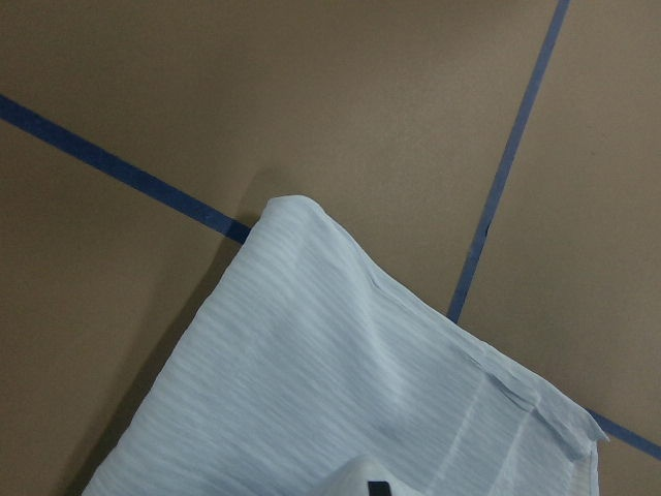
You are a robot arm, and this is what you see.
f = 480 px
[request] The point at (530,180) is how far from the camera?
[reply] ~0.347 metres.
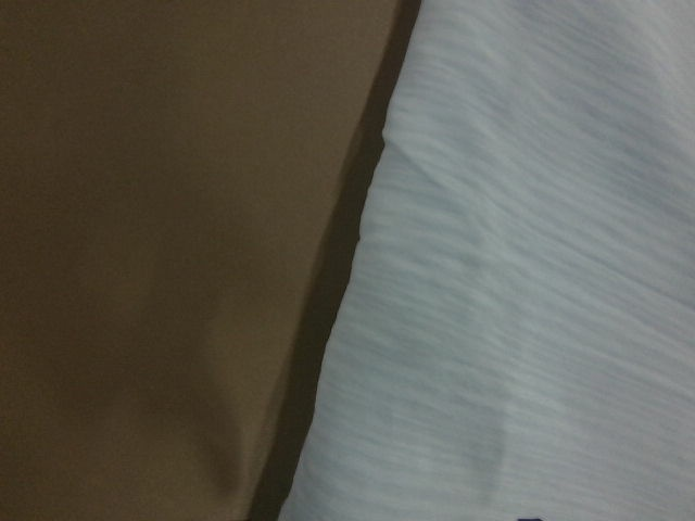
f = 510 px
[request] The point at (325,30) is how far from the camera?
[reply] ~0.158 metres.
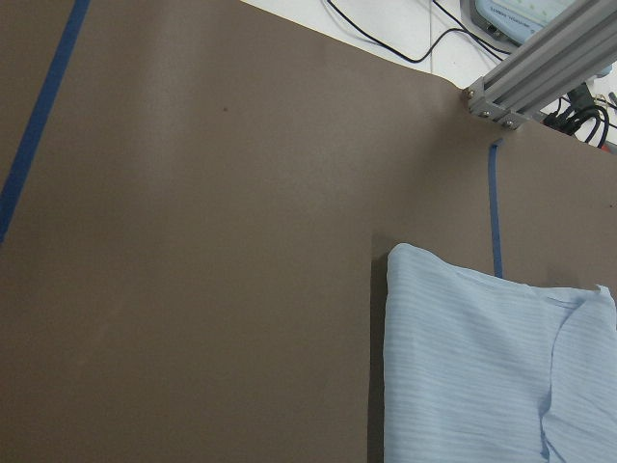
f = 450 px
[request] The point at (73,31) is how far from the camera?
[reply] ~0.329 metres.
